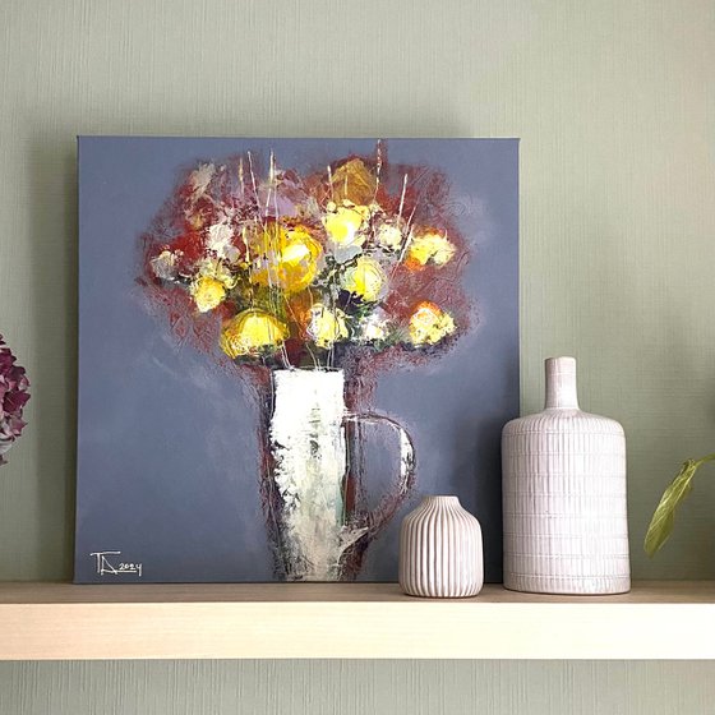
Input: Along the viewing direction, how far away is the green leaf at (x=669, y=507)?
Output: Approximately 4.2 ft.
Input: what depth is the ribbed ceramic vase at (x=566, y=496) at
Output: Approximately 4.1 ft.
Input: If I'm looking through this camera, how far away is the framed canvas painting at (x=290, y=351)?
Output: Approximately 4.4 ft.
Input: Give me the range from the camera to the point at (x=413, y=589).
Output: Approximately 4.1 ft.
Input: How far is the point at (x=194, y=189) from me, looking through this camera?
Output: Approximately 4.5 ft.
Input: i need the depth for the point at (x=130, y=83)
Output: Approximately 4.6 ft.
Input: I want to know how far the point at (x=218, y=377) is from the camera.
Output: Approximately 4.4 ft.
